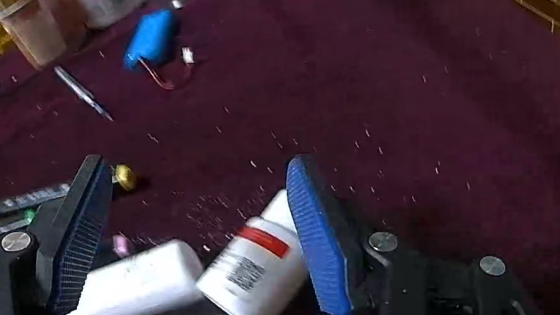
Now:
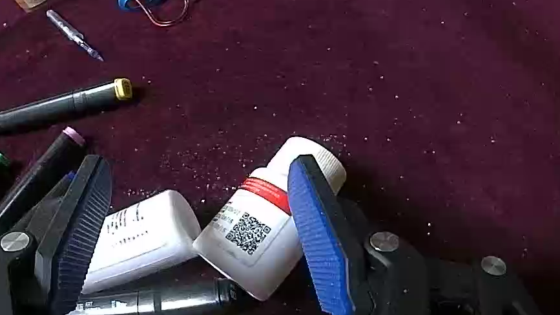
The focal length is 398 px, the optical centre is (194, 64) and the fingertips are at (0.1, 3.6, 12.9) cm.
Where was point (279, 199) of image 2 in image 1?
[272, 245]
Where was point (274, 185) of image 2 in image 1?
[268, 233]
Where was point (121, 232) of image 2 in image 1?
[132, 275]
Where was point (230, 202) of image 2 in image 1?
[230, 248]
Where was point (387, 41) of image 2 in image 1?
[375, 101]
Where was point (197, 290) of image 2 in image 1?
out of view
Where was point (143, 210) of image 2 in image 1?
[152, 257]
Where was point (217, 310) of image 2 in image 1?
out of view
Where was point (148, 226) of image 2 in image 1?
[157, 271]
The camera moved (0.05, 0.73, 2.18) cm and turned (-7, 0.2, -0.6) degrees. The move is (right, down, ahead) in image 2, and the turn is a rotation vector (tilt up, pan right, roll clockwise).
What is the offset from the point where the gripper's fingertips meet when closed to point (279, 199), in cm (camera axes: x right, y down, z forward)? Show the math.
Same point in image 1: (272, 245)
Lens distortion: too large to triangulate
Estimated depth ≈ 12.3 cm
Right of the camera ≈ 2.8 cm
Down from the camera ≈ 4.4 cm
Offset = (right, down, depth) - fingertips = (2.8, 4.4, 12.3) - (0.1, 3.6, 12.9) = (2.7, 0.8, -0.6) cm
Between the fingers? maybe
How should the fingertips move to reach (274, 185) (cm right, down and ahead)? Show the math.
Same point in image 1: (268, 233)
Lens distortion: too large to triangulate
Estimated depth ≈ 12.8 cm
Right of the camera ≈ 2.7 cm
Down from the camera ≈ 4.0 cm
Offset = (right, down, depth) - fingertips = (2.7, 4.0, 12.8) - (0.1, 3.6, 12.9) = (2.6, 0.4, -0.1) cm
Between the fingers? maybe
